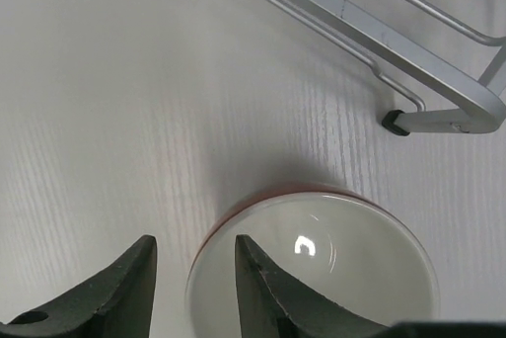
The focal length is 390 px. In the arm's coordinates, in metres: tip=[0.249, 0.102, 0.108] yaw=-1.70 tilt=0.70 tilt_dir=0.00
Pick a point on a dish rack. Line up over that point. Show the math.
Dish rack: pixel (321, 9)
Going straight down, the gripper lands at: (213, 192)
Gap right in the image ≈ 0.043 m
Gap up in the image ≈ 0.082 m
Image right, in the arm's axes = (cos(yaw), sin(yaw)) = (cos(-1.70), sin(-1.70)) = (-0.129, -0.992)
Image up, in the arm's axes = (-sin(yaw), cos(yaw)) = (0.992, -0.129)
Move = gap right × image right + gap up × image up = 0.043 × (-0.129, -0.992) + 0.082 × (0.992, -0.129) = (0.076, -0.053) m
New position = tip + move = (0.249, 0.102) + (0.076, -0.053) = (0.325, 0.049) m
Length of the move = √(0.076² + (-0.053)²) = 0.093 m
Lined up already (within 0.02 m)? 0.093 ≥ 0.02, so no
